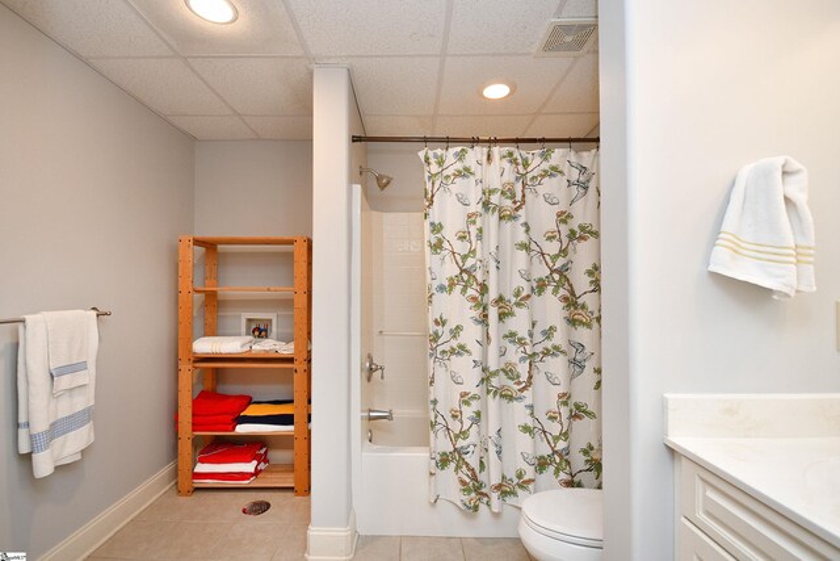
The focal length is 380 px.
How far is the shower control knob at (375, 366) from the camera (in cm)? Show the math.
Opposite edges: (369, 353), (369, 382)
True size ≈ 16.6 cm
Apparent size = 382 - 353 = 29 px
Distance = focal length × true size / apparent size = 380 × 16.6 / 29 = 217.5 cm
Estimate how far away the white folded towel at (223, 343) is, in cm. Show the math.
Opposite edges: (192, 344), (252, 344)
True size ≈ 36.1 cm
Apparent size = 252 - 192 = 60 px
Distance = focal length × true size / apparent size = 380 × 36.1 / 60 = 228.6 cm
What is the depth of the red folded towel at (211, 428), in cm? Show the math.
Opposite edges: (191, 428), (235, 427)
True size ≈ 26.1 cm
Apparent size = √((235 - 191)² + (428 - 427)²) = 44 px
Distance = focal length × true size / apparent size = 380 × 26.1 / 44 = 225.4 cm
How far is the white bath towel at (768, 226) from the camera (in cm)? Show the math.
Opposite edges: (778, 156), (778, 297)
True size ≈ 32.6 cm
Apparent size = 297 - 156 = 141 px
Distance = focal length × true size / apparent size = 380 × 32.6 / 141 = 87.9 cm
